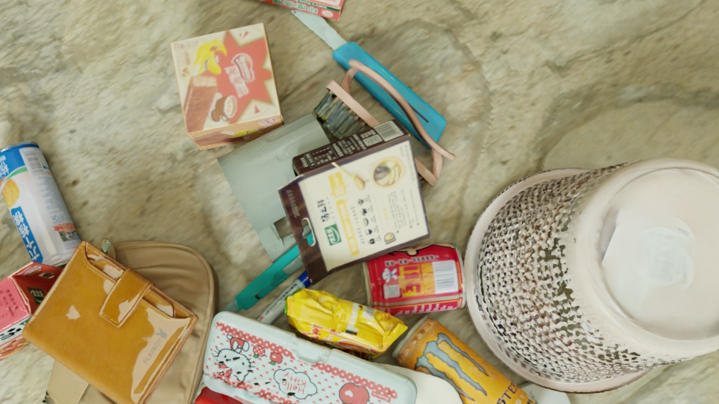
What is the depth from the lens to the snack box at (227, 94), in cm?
68.1
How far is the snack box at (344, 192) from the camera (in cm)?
63.0
